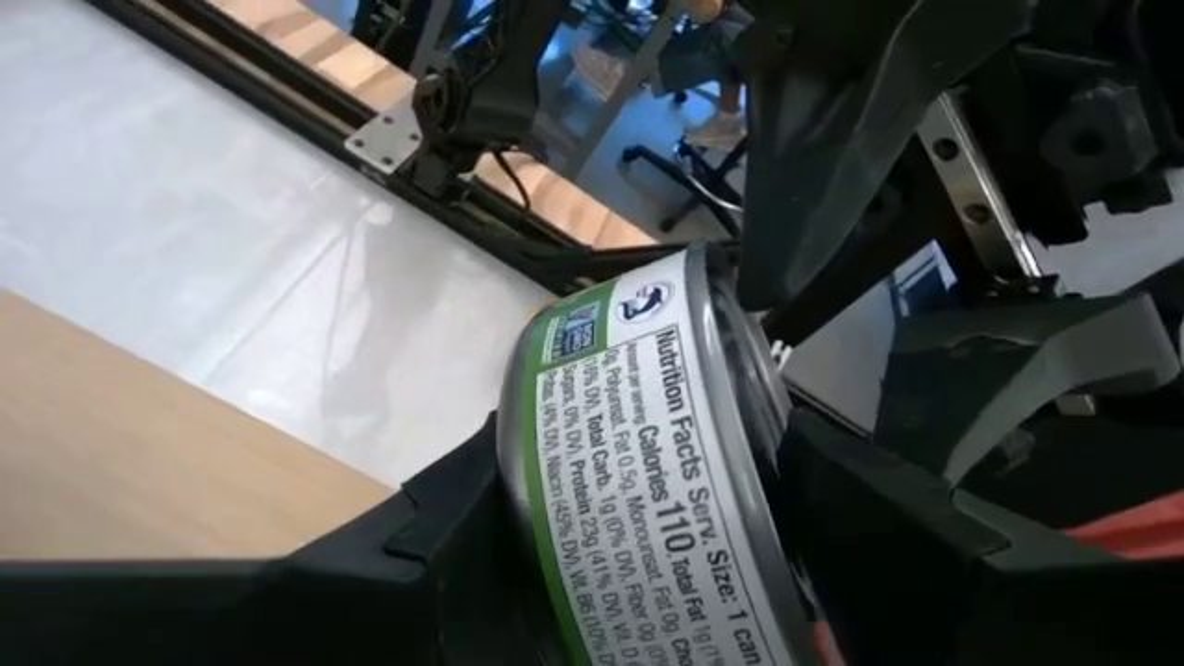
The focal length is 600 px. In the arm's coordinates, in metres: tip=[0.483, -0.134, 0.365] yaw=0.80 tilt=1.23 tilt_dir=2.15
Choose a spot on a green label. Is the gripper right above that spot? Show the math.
Green label: at (629, 483)
Spot straight below the gripper: (653, 443)
Gap right in the picture ≈ -0.017 m
Gap up in the picture ≈ -0.023 m
Picture right, in the arm's axes = (cos(yaw), sin(yaw)) = (cos(0.80), sin(0.80)) = (0.697, 0.717)
Picture up, in the arm's axes = (-sin(yaw), cos(yaw)) = (-0.717, 0.697)
Move = gap right · picture right + gap up · picture up = -0.017 · (0.697, 0.717) + (-0.023) · (-0.717, 0.697) = (0.005, -0.028) m
New position = tip + move = (0.483, -0.134) + (0.005, -0.028) = (0.488, -0.162) m
Distance to move = √(0.005² + (-0.028)²) = 0.028 m
Lined up (within 0.02 m)? 0.028 ≥ 0.02, so no
